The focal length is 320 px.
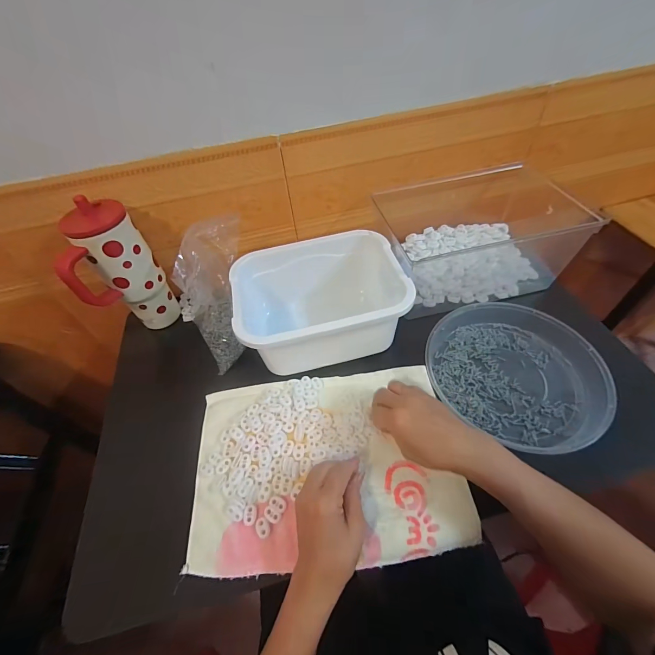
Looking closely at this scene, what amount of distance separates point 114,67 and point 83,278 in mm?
434

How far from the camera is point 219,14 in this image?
2.537ft

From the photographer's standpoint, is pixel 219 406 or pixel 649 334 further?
pixel 649 334

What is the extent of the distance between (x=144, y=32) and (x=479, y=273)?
2.774 ft

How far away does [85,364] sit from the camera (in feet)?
2.52

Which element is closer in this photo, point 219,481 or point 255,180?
point 219,481

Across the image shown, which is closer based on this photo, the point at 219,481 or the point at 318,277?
the point at 219,481

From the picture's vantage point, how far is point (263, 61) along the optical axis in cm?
87.5

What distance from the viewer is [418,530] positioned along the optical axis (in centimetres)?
36.6

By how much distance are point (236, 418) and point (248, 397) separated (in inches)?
1.46

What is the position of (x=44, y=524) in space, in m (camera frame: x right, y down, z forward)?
(-0.617, 0.429, 0.704)

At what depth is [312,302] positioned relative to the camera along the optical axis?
603mm

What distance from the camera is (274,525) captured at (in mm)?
379

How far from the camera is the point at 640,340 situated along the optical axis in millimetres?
1405

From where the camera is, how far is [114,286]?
0.51m

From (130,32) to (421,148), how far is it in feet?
2.10

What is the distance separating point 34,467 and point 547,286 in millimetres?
1105

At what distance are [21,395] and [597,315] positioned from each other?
1.54 m

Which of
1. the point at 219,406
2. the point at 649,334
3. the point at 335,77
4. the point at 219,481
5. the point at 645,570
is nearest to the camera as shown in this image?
the point at 645,570

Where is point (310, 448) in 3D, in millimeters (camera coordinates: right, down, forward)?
(-23, 161, 431)

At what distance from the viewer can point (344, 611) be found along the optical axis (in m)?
0.55

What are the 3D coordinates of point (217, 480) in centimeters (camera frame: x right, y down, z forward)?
(-14.1, 19.6, 41.4)

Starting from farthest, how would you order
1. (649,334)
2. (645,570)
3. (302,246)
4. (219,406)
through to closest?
(649,334) > (302,246) > (219,406) > (645,570)
